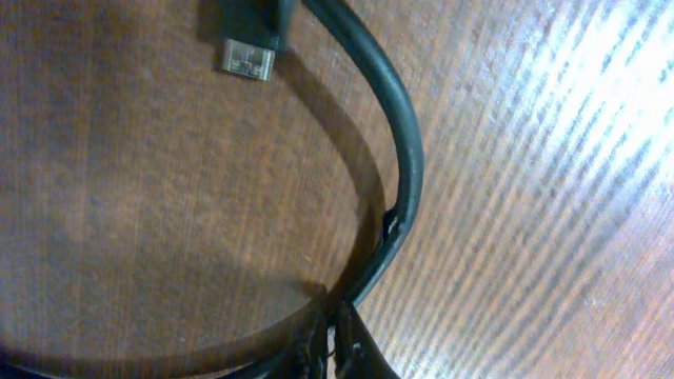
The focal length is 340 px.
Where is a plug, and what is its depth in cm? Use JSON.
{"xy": [256, 19], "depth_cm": 7.9}
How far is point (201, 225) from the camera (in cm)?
9.6
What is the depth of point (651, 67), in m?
0.083
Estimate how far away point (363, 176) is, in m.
0.092
